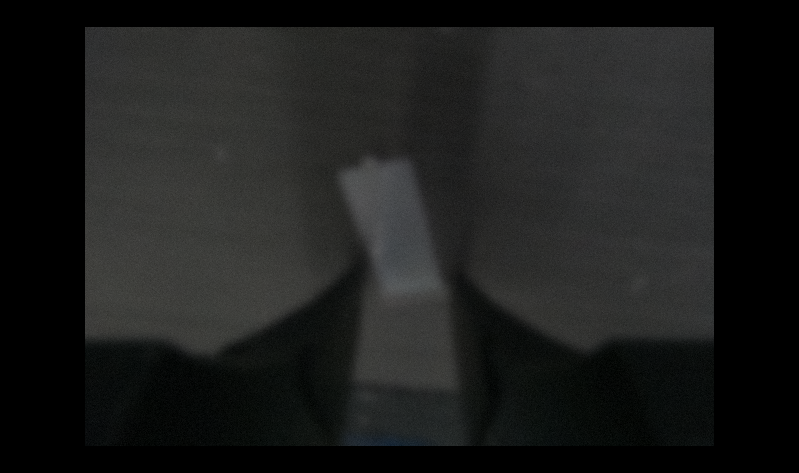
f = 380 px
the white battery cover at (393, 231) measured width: 25 millimetres
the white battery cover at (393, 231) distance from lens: 134 millimetres
